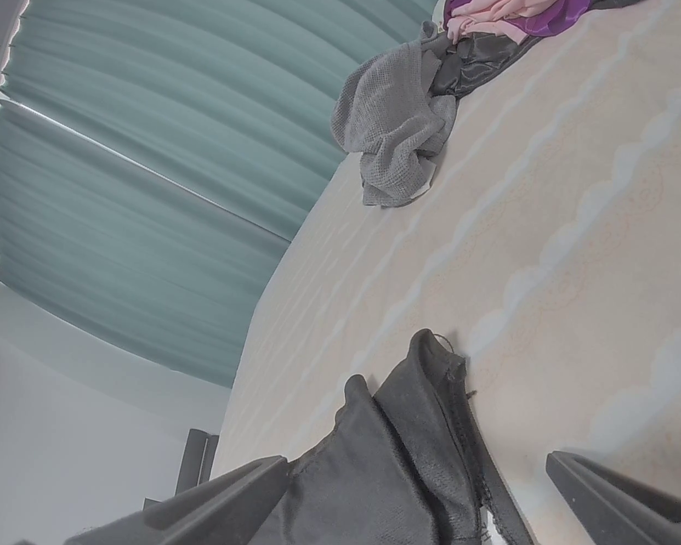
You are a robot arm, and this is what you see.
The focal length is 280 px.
Depth comparison between the spot at pixel 441,267 and the spot at pixel 212,153: which is farther? Answer in a sentence.
The spot at pixel 212,153 lies farther out.
Could you estimate how far the spot at pixel 648,177 is from the camera? Tell me briefly.
Around 0.078 m.
The spot at pixel 313,98 — depth? Tell me briefly.
1.324 m or so.
